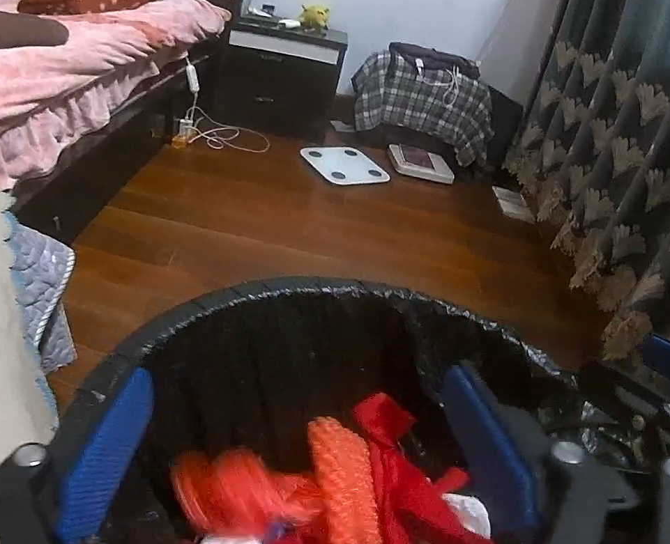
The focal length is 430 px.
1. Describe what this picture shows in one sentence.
A gripper with two fingers is held over a black-lined bin containing red and orange items, in a bedroom with a wooden floor, a bed, a dark nightstand and a patterned curtain.
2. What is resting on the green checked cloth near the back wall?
The checked cloth is black/grey and white, not green; a dark bag-like item rests on it.
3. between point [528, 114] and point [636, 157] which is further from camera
Point [528, 114] sits farther back.
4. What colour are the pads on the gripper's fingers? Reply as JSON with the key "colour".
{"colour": "blue"}
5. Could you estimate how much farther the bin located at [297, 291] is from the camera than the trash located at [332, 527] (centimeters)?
Looks like 6.2 cm.
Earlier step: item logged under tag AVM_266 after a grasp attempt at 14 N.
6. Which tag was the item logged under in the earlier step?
The item was logged under tag AVM_266.
